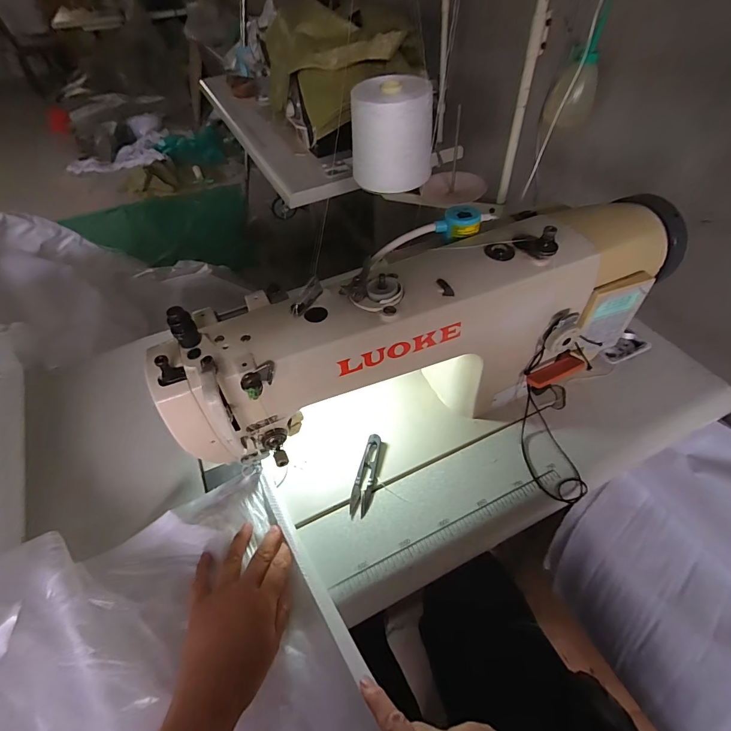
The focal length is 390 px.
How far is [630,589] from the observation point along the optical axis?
586 mm

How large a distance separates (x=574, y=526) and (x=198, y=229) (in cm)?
269.3

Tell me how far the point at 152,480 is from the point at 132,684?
0.703 feet

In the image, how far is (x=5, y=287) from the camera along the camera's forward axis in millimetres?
1138

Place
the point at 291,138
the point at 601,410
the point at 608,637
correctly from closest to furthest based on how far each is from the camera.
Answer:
the point at 601,410
the point at 608,637
the point at 291,138

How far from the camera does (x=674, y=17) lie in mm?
706

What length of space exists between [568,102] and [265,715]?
856 mm

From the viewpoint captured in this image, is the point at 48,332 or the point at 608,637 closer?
the point at 608,637

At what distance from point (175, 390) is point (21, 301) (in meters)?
1.267

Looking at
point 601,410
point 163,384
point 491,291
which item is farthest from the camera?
point 601,410

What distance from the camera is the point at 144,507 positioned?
0.471m

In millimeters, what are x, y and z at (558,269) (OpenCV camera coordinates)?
(194, -96, 394)

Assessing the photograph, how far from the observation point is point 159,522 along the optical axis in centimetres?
43.9

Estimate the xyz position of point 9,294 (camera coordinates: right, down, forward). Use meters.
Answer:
(-1.047, -0.209, 1.151)

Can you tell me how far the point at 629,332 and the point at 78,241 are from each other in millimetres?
1630

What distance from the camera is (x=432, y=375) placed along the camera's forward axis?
0.558 metres

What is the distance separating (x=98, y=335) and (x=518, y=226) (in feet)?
4.849

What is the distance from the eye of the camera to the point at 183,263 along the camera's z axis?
161.4 centimetres

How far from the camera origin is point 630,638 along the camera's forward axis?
0.577 metres

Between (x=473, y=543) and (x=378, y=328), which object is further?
(x=473, y=543)

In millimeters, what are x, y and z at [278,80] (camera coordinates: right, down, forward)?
(-243, -799, 1100)

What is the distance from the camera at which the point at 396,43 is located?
0.923 m

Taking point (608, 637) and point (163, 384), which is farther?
point (608, 637)
